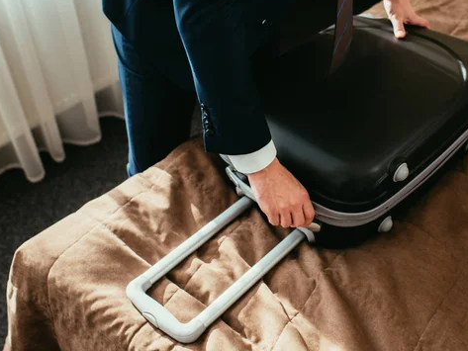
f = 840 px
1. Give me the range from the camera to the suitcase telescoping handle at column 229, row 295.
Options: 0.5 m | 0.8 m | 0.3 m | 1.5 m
1.5 m
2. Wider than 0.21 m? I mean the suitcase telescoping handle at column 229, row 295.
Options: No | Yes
No
